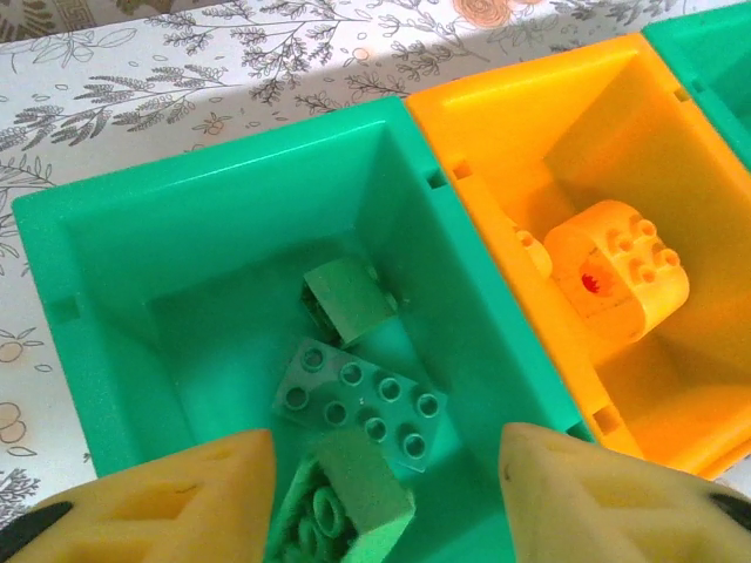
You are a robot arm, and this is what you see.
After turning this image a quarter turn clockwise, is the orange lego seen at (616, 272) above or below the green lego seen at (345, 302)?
below

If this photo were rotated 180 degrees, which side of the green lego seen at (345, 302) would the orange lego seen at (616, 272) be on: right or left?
left

